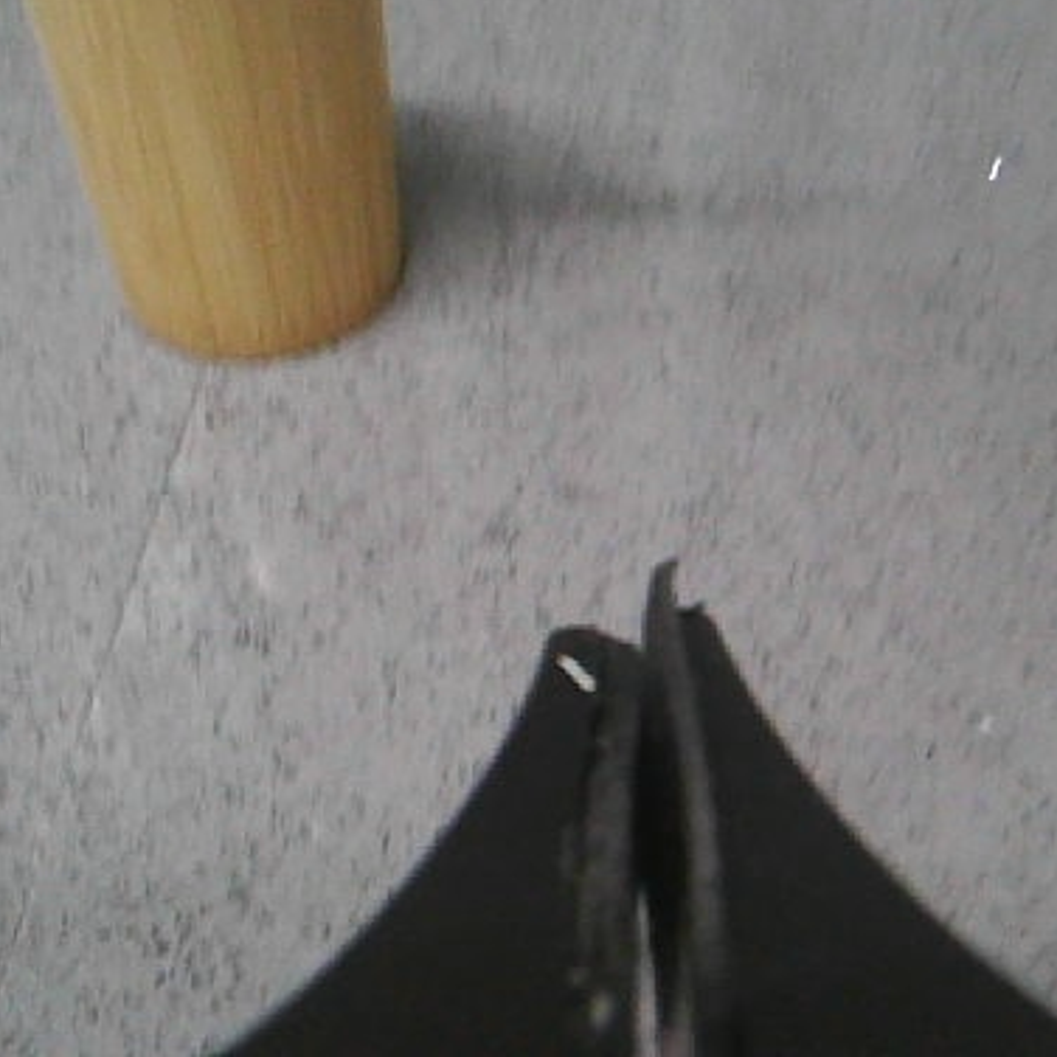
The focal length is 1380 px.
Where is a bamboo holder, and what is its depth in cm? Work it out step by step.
Location: (215, 46)
Edge pixels: (59, 107), (379, 10)
Size in the image = √((379 - 59)² + (107 - 10)²) = 334 px
True size ≈ 7.7 cm
Depth = focal length × true size / size in the image = 1380 × 7.7 / 334 = 31.8 cm
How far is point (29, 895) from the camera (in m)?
0.28
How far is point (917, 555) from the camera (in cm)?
34.4
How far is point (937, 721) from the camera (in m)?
0.31
